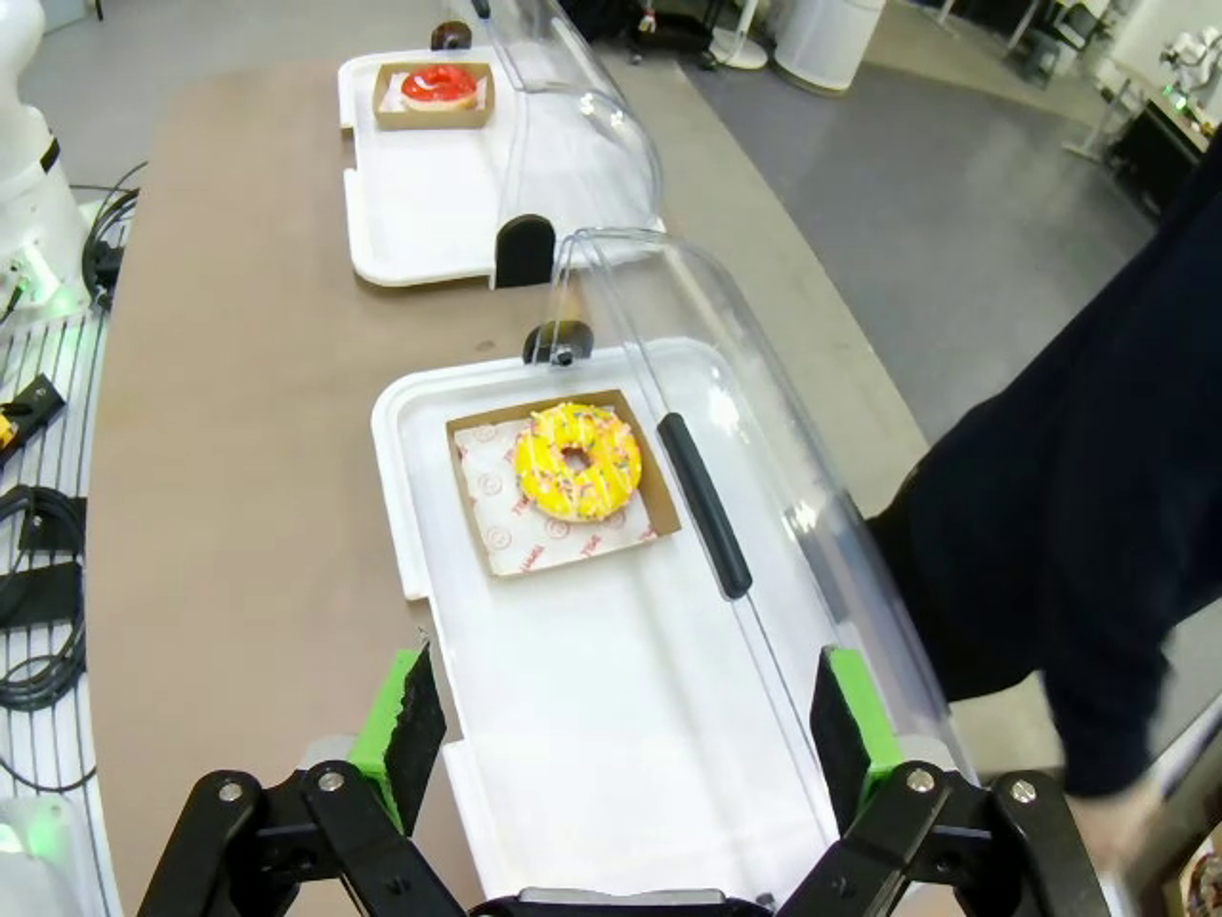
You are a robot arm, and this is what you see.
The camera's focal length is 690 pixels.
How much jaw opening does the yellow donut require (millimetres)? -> Maybe 92 mm.
